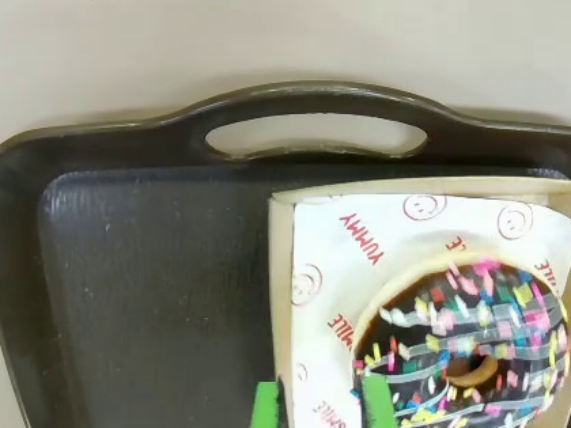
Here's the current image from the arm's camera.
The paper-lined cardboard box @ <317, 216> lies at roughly 0.194 m from the camera.
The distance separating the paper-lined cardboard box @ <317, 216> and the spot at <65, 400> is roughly 0.161 m.
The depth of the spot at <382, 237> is 0.196 m.
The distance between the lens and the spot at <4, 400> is 0.235 m.
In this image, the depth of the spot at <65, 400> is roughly 0.225 m.
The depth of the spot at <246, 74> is 0.196 m.
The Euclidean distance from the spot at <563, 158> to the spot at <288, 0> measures 0.133 m.
